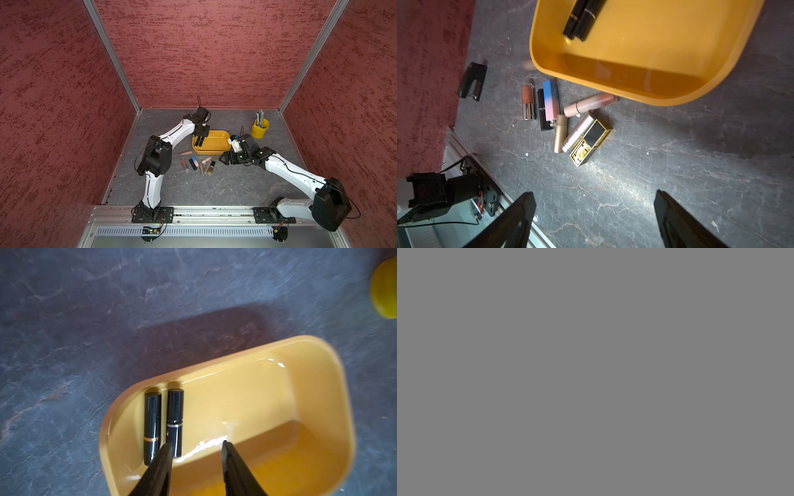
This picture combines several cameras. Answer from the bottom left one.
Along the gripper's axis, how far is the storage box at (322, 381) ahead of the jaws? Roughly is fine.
3 in.

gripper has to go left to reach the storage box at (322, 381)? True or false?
False.

